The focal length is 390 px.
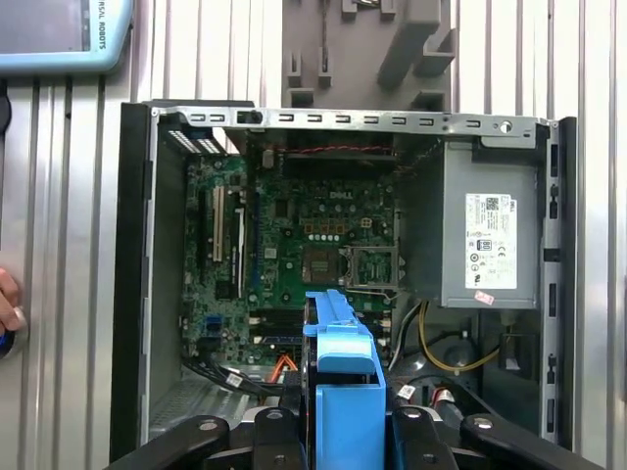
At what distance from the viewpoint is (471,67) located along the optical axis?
48.3 cm

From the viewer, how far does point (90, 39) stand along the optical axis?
44.0cm

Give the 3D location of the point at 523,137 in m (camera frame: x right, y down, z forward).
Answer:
(0.169, -0.081, 0.306)

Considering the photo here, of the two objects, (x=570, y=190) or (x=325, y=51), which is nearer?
(x=570, y=190)

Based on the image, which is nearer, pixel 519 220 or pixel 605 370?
pixel 519 220

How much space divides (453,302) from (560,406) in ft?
0.381

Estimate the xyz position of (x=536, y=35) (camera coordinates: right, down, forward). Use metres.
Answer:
(0.285, -0.258, 0.486)

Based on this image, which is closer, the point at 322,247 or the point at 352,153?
the point at 352,153

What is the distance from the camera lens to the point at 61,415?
0.463 meters

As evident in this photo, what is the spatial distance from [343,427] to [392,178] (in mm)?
375

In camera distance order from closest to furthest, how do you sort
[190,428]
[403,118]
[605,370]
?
[190,428], [403,118], [605,370]

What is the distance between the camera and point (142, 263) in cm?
30.0

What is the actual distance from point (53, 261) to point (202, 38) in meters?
0.330

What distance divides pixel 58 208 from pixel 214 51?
0.271 metres

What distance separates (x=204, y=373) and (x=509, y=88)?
49.2 cm

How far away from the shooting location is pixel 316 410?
0.117 m

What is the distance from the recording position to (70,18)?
446mm

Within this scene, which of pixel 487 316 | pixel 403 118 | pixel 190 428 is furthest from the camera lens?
pixel 487 316

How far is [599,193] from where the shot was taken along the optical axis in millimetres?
480

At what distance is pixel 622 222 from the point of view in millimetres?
480

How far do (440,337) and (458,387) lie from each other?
0.059 meters

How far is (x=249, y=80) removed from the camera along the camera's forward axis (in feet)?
1.572

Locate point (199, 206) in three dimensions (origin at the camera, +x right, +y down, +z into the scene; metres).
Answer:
(-0.128, -0.038, 0.446)
